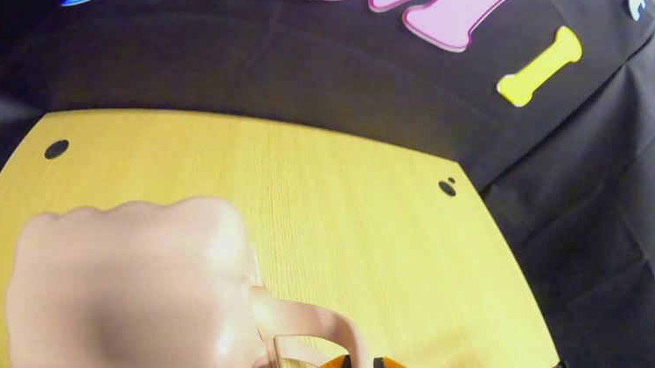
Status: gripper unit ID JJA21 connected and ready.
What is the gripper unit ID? The gripper unit ID is JJA21.
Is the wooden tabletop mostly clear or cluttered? Mostly clear
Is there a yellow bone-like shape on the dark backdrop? Yes, at the upper right
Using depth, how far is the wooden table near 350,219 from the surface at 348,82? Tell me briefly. My estimate is 11.5 inches.
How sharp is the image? The image is soft and somewhat blurry, with little fine detail.
